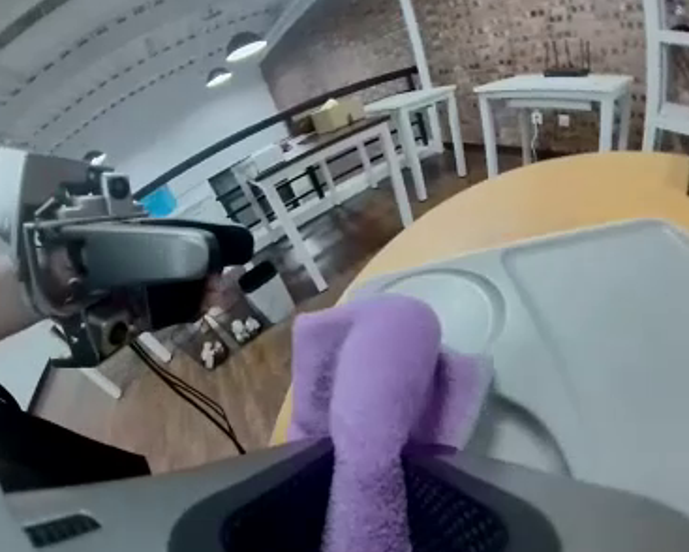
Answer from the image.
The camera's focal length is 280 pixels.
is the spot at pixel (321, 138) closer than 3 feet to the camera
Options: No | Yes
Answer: No
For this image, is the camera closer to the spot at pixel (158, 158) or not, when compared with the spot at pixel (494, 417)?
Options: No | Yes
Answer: No
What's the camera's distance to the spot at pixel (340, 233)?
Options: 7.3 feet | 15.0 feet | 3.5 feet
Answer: 7.3 feet
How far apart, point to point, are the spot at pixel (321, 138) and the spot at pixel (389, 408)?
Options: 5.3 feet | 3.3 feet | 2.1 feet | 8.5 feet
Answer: 5.3 feet
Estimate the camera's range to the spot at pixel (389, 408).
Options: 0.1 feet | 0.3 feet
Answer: 0.3 feet
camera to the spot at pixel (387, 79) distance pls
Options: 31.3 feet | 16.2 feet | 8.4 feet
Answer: 8.4 feet
